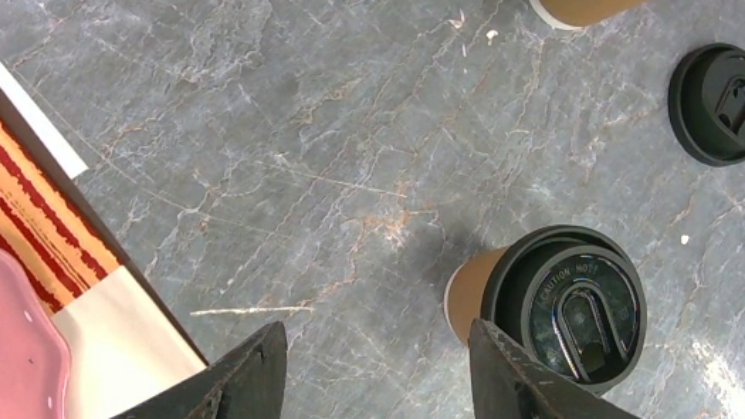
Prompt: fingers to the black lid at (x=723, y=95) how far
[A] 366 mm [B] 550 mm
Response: [A]

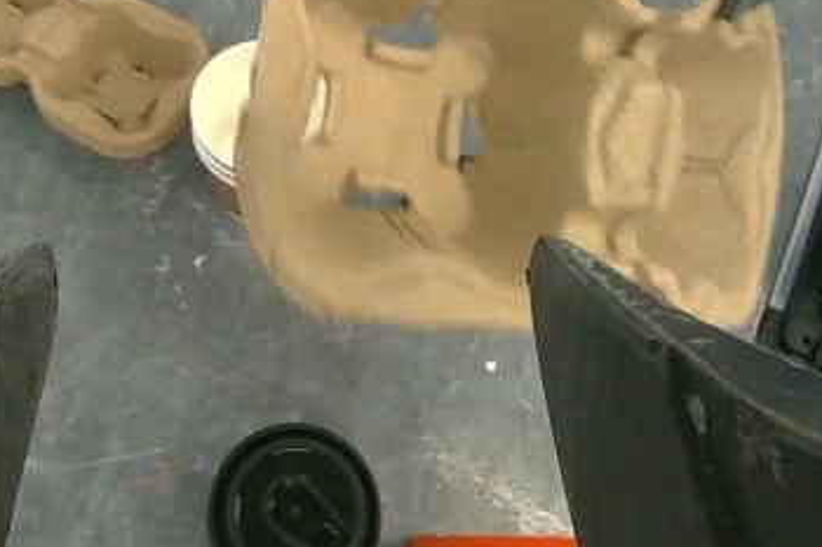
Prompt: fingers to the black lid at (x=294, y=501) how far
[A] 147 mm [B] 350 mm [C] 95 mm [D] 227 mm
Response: [B]

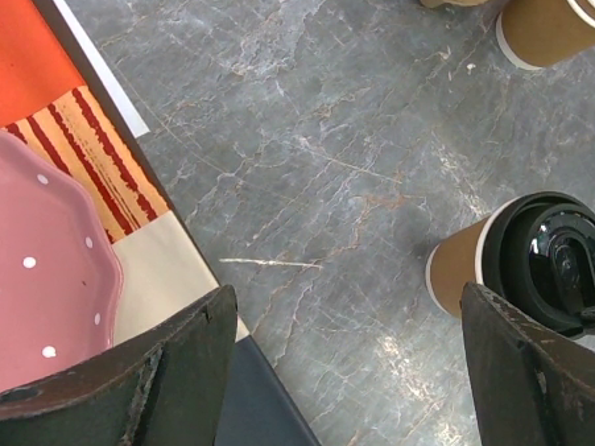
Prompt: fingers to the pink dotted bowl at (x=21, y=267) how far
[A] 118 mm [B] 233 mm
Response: [B]

